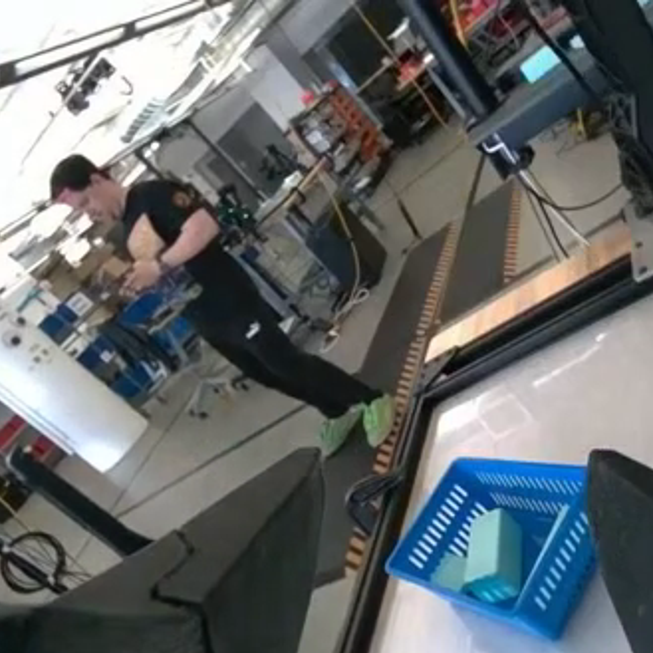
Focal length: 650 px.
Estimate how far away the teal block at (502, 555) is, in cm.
47.5
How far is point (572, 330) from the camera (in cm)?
68.4
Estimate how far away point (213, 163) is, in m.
5.011
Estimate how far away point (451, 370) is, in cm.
81.1
